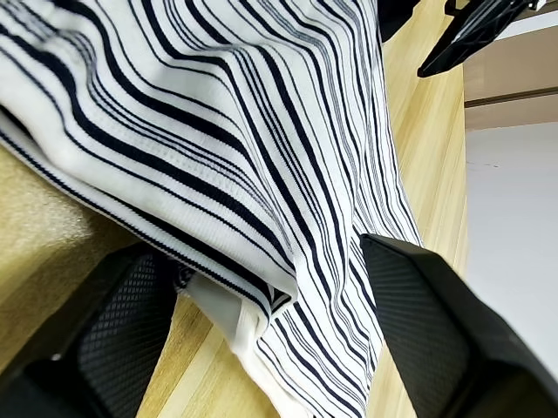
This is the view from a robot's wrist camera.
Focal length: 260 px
3 inches: is the spot at pixel (452,37) farther than that from the camera? yes
Which sits further from the lens, the spot at pixel (324,16) or the spot at pixel (8,170)? Tell me briefly. The spot at pixel (324,16), I'd say.
Looking at this photo, is the spot at pixel (291,298) or the spot at pixel (500,22) farther from where the picture was taken? Tell me briefly. The spot at pixel (500,22) is further.
Would the spot at pixel (127,299) be farther from the viewpoint than the spot at pixel (370,368)? no
How far apart are the spot at pixel (291,298) and the spot at pixel (452,37) in real space, point to point? A rough figure will do. Tell me briefly. Straight line: 7 inches.
